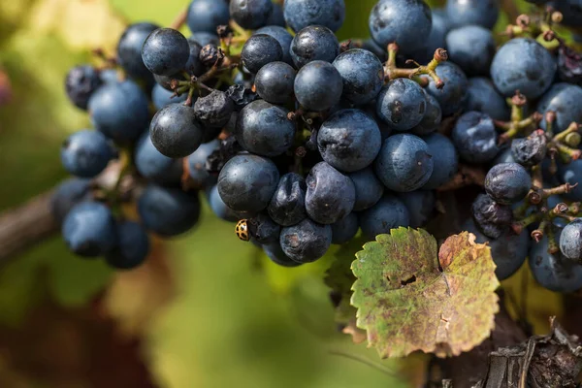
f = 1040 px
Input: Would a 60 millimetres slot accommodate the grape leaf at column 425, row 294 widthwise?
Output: yes
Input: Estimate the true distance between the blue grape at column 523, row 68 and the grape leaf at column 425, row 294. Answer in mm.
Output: A straight line from the blue grape at column 523, row 68 to the grape leaf at column 425, row 294 would be 59 millimetres long.
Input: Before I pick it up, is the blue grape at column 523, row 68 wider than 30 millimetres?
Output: no
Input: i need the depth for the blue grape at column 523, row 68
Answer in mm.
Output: The blue grape at column 523, row 68 appears at a camera distance of 242 millimetres.
